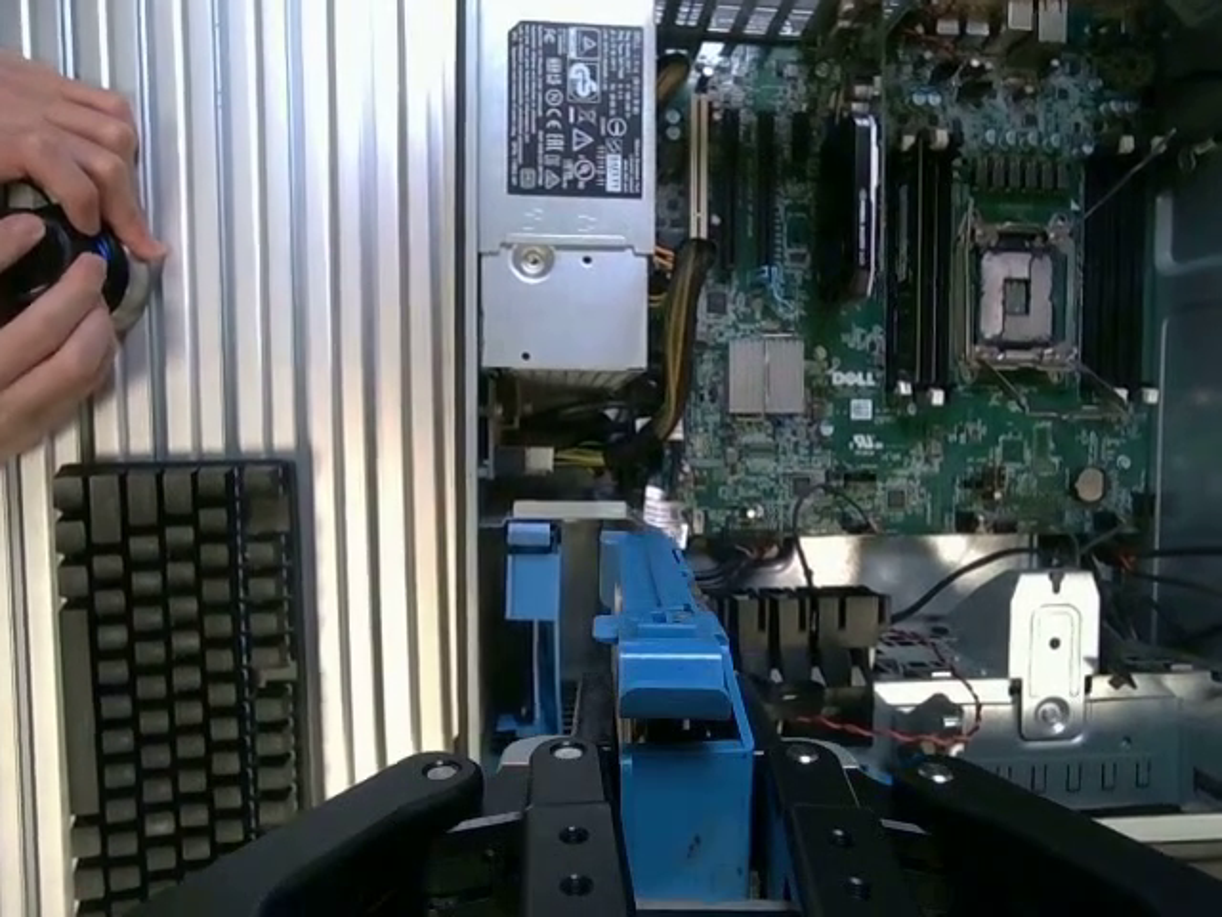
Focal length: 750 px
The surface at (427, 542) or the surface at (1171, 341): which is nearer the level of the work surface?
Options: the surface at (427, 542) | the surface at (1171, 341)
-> the surface at (427, 542)
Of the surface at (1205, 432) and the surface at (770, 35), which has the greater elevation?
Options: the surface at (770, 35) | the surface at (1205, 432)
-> the surface at (1205, 432)
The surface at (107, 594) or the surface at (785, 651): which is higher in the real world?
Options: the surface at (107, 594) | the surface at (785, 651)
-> the surface at (785, 651)
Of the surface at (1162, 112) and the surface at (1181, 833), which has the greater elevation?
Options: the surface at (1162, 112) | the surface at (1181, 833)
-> the surface at (1181, 833)
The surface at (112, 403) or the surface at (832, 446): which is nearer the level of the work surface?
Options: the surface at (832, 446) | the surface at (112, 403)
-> the surface at (112, 403)
